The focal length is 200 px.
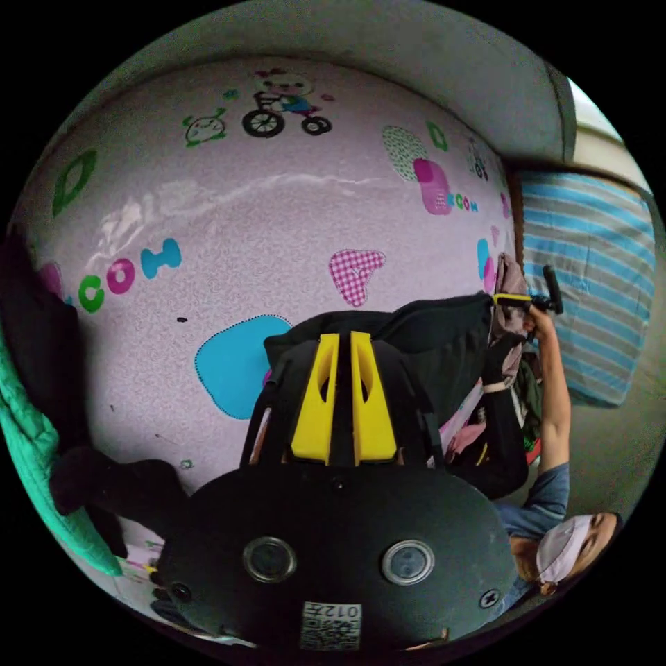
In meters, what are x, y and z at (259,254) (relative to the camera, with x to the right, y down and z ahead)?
(-0.090, -0.101, 0.211)

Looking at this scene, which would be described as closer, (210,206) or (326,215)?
(210,206)

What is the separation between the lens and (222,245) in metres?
0.186

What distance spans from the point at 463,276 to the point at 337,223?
1.319 ft

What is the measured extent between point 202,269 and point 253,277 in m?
0.061

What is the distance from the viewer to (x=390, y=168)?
259mm

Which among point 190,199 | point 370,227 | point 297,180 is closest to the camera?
point 190,199

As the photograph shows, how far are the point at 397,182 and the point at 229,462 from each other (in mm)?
562

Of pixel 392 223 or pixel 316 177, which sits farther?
pixel 392 223

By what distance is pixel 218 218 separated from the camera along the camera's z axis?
0.174 meters

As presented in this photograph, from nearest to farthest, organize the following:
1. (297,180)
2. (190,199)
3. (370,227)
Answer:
(190,199) < (297,180) < (370,227)

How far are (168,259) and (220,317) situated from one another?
9.3 centimetres

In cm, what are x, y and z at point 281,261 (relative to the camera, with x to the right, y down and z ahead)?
(-6.6, -9.6, 22.5)

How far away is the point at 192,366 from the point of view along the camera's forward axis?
0.202 m

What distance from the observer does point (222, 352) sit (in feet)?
0.715

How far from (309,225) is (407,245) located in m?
0.191

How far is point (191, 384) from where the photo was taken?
20.5cm

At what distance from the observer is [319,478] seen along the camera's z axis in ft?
0.161

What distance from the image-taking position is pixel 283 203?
204mm

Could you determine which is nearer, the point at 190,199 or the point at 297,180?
the point at 190,199

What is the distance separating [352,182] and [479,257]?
50.1 centimetres

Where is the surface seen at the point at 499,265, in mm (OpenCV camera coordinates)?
(689, -306, 605)

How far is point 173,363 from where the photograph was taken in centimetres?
18.8
